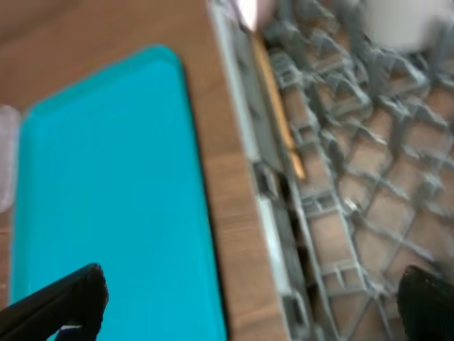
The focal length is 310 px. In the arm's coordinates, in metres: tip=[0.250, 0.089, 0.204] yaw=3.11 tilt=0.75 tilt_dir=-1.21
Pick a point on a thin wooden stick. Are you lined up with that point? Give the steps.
Thin wooden stick: pixel (260, 53)
Where the gripper would land if lowered straight down: (325, 260)
Gap right in the image ~ -0.058 m
Gap up in the image ~ 0.222 m
Image right, in the arm's axes = (cos(yaw), sin(yaw)) = (cos(3.11), sin(3.11)) = (-1.000, 0.032)
Image up, in the arm's axes = (-sin(yaw), cos(yaw)) = (-0.032, -1.000)
Move = gap right * image right + gap up * image up = -0.058 * (-1.000, 0.032) + 0.222 * (-0.032, -1.000) = (0.051, -0.224) m
New position = tip + move = (0.250, 0.089) + (0.051, -0.224) = (0.301, -0.135) m
Distance to move = sqrt(0.051**2 + (-0.224)**2) = 0.230 m
Lined up (within 0.02 m)? 0.230 >= 0.02, so no
